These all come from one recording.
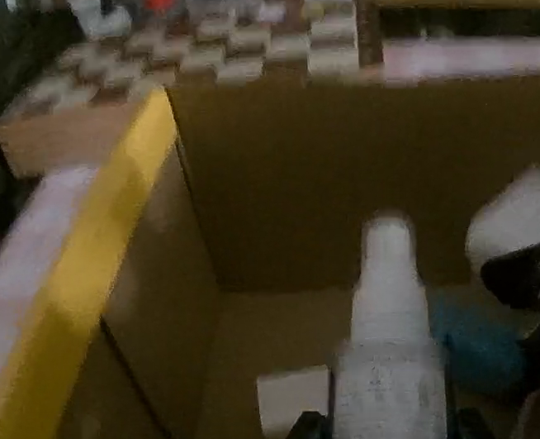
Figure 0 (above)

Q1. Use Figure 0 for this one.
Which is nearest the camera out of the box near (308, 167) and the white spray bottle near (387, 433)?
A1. The white spray bottle.

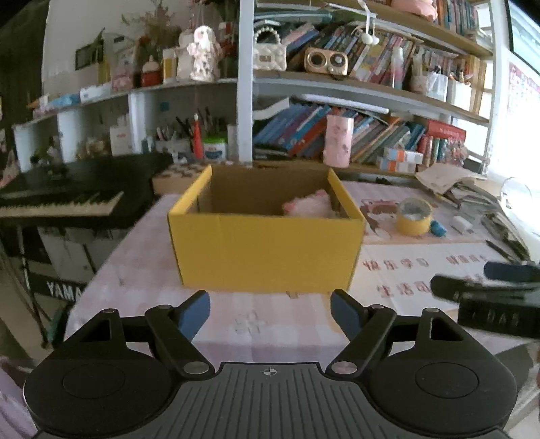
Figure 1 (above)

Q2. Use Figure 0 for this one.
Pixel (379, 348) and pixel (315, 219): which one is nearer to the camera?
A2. Pixel (379, 348).

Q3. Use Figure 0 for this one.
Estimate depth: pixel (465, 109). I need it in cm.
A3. 21.6cm.

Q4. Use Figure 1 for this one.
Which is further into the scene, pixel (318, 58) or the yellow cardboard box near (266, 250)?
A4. Pixel (318, 58).

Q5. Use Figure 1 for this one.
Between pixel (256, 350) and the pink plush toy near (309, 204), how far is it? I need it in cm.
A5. 24.2cm.

